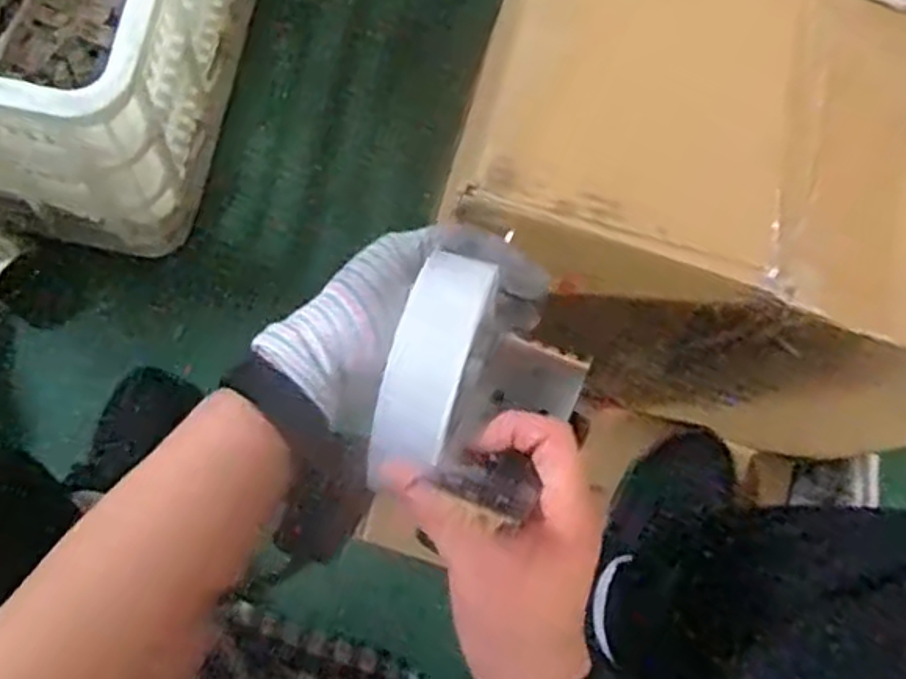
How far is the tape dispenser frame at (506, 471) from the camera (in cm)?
42.5
